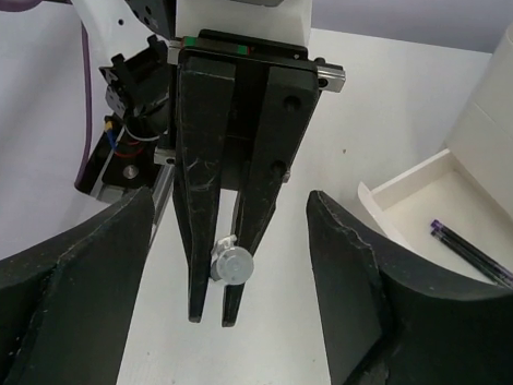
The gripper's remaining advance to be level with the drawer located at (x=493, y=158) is 18.2 cm.
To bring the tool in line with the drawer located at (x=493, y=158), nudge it right.
